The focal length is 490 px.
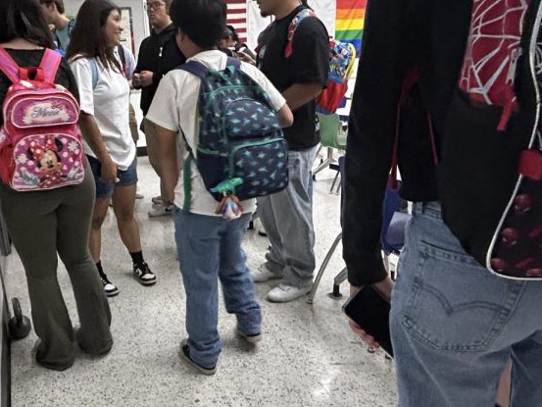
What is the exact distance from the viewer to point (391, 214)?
1897 millimetres

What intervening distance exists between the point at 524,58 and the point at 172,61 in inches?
96.6

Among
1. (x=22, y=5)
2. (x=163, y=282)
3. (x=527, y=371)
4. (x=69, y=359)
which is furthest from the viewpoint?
(x=163, y=282)

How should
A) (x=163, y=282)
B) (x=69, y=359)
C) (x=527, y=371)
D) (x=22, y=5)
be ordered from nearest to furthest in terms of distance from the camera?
(x=527, y=371) → (x=22, y=5) → (x=69, y=359) → (x=163, y=282)

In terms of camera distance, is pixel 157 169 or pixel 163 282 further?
pixel 163 282

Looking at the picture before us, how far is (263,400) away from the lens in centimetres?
167

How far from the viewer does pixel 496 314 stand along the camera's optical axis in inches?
25.0

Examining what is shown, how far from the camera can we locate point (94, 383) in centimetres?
165

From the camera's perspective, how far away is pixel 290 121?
5.38ft

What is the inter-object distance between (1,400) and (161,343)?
27.8 inches

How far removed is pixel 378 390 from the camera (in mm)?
1766

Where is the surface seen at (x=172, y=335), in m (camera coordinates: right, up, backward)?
(-0.43, -0.56, -2.01)

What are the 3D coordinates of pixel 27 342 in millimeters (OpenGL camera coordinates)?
(-1026, -587, -1876)

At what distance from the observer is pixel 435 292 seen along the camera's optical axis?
0.65m

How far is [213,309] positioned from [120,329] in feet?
1.88

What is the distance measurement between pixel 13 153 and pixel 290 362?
4.11 feet

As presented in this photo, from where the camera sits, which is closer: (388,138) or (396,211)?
(388,138)

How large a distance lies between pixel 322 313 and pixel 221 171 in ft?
3.60

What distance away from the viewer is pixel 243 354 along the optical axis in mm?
1928

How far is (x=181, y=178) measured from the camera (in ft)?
5.01

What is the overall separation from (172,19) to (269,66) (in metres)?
0.70

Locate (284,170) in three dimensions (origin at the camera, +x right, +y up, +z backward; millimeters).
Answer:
(26, 100, -1564)

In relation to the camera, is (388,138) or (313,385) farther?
(313,385)
